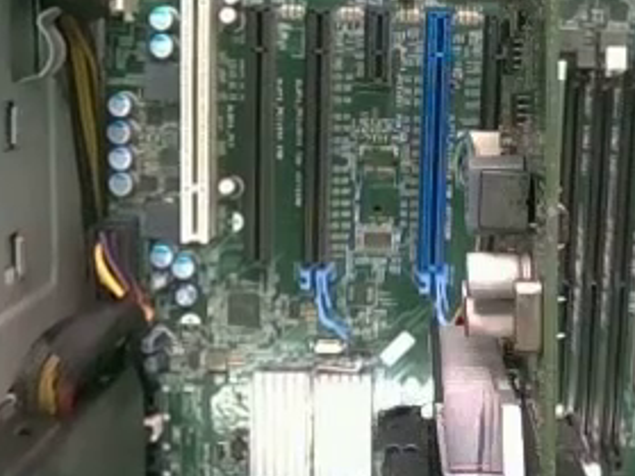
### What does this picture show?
It shows the inside of a computer, with a circuit board full of slots, capacitors and cables.

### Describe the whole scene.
The inside of a computer case is seen up close, with a circuit board carrying long expansion slots in several colours. Small round capacitors sit near the left side of the board, and bundled cables run along the grey metal case. Tall, narrow slots line the right side, and a pale, ridged metal part is at the bottom.

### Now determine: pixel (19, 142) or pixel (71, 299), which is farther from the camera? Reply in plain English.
It's pixel (71, 299).

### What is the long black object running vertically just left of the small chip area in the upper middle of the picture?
It is an expansion card slot.

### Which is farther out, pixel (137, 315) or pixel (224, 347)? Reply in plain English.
The more distant is pixel (224, 347).

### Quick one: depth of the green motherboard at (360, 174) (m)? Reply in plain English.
I'd say 0.319 m.

